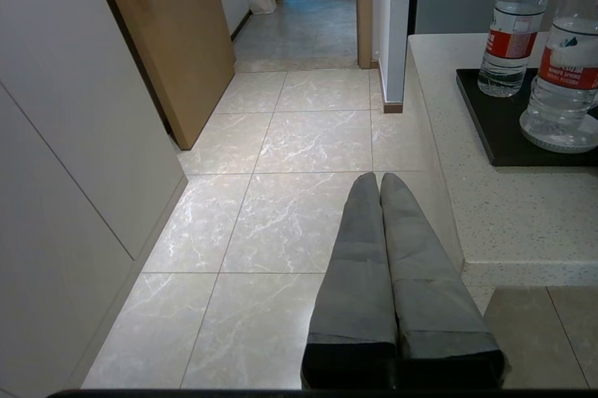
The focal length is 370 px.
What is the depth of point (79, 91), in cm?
111.3
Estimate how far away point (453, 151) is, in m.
0.475
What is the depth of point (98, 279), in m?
1.175
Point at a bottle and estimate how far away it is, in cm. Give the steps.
Location: (509, 77)
Opposite edges: (487, 38), (531, 51)
Apparent size = √((531 - 487)² + (51 - 38)²) = 46 px
True size ≈ 6.2 cm
Distance = focal length × true size / apparent size = 370 × 6.2 / 46 = 49.9 cm
